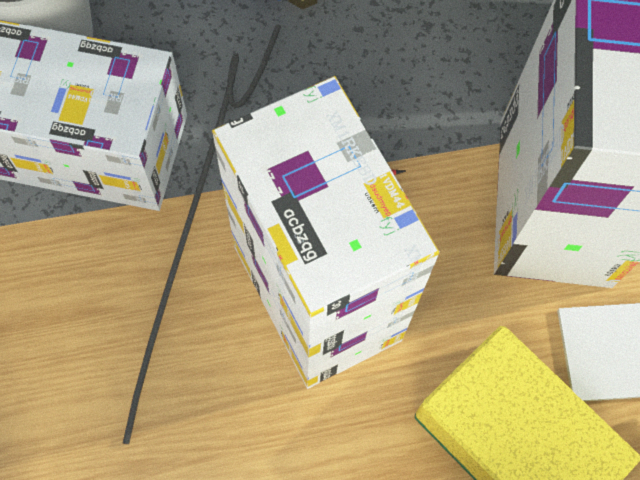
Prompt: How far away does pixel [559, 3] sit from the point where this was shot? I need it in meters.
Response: 0.445 m

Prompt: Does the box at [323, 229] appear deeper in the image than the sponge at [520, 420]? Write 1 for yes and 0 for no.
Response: 0

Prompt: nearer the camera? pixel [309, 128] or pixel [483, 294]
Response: pixel [309, 128]

